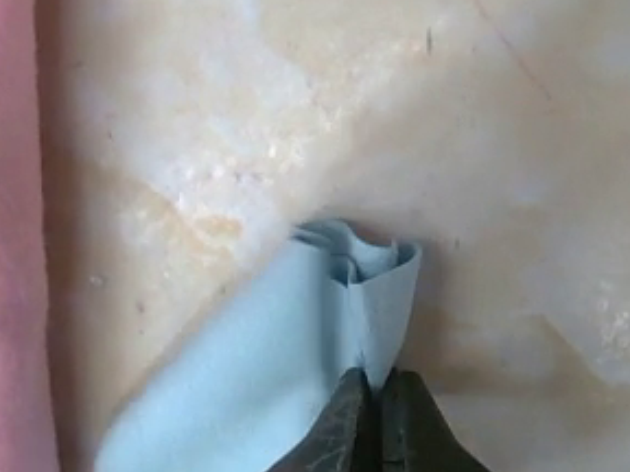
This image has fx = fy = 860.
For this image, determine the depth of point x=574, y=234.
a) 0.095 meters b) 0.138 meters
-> b) 0.138 meters
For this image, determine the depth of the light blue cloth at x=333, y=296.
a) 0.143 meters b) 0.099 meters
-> a) 0.143 meters
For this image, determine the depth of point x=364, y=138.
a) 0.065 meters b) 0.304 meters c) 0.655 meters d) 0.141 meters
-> d) 0.141 meters
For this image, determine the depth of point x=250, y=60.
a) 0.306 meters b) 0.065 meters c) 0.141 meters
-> c) 0.141 meters
